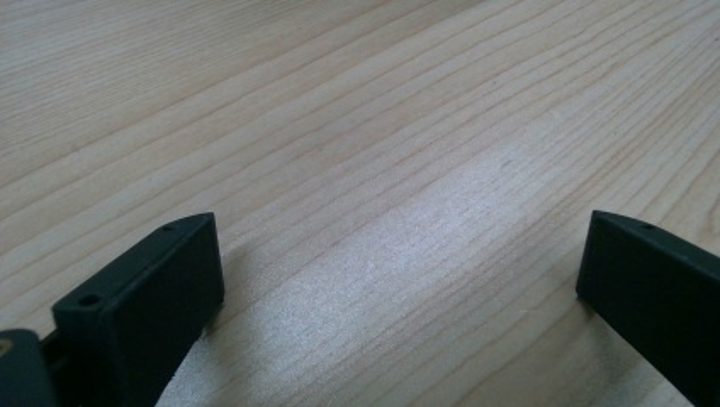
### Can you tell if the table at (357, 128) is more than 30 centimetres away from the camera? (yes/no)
no

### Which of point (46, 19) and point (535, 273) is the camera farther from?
point (46, 19)

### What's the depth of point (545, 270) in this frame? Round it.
12 centimetres

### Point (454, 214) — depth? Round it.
13 centimetres

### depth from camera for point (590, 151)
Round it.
14 centimetres

